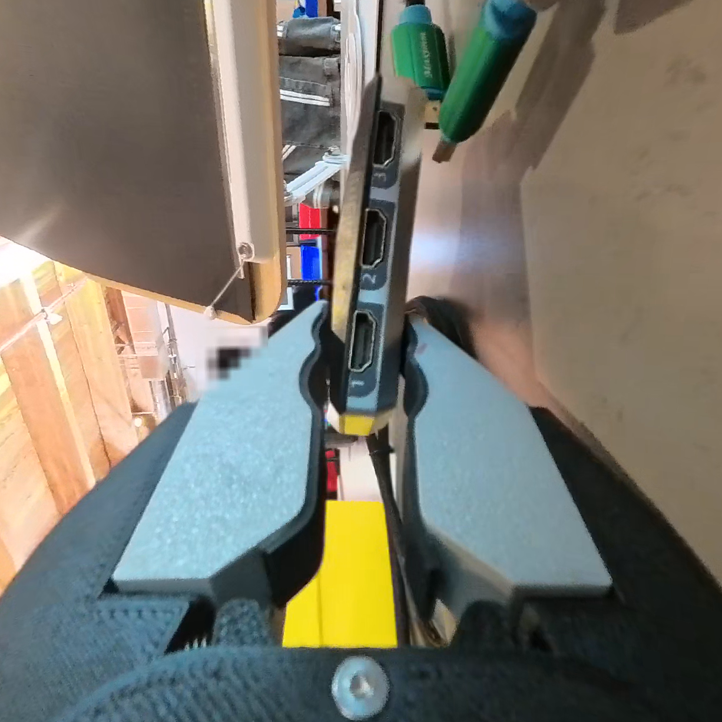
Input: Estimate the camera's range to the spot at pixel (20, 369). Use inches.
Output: 166.8 inches.
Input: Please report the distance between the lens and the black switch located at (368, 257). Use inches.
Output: 4.7 inches.
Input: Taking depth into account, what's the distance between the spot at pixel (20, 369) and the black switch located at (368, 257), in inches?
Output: 200.7 inches.
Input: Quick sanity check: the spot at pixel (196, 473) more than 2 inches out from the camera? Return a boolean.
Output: True
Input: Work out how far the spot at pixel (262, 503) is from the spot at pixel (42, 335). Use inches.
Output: 192.1 inches.
